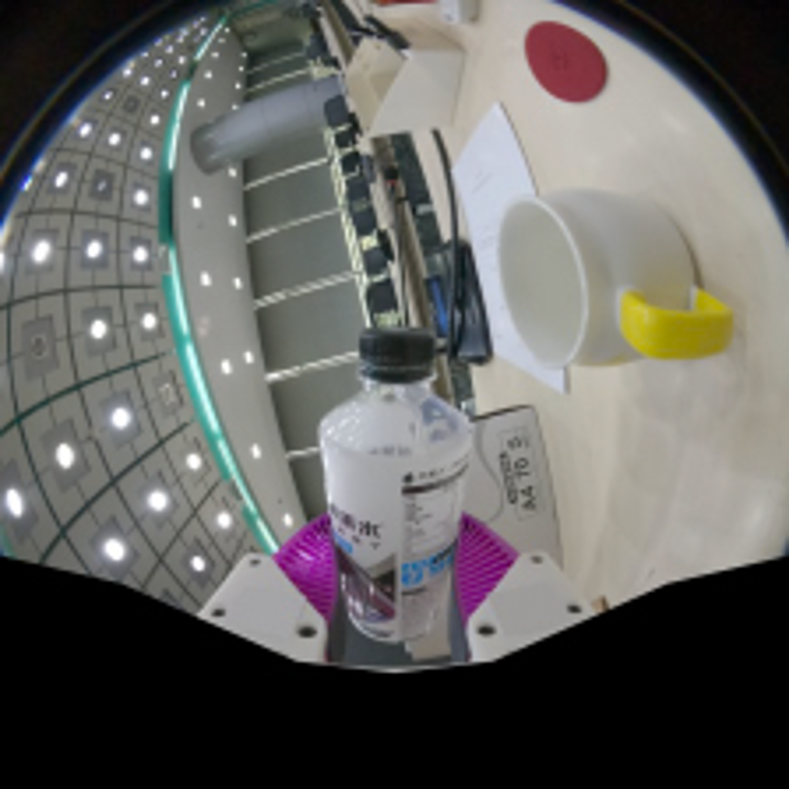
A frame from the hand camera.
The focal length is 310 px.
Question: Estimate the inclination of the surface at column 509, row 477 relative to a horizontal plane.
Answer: approximately 90°

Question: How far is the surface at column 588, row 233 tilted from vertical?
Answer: approximately 8°

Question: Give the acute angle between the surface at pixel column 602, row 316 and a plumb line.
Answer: approximately 13°

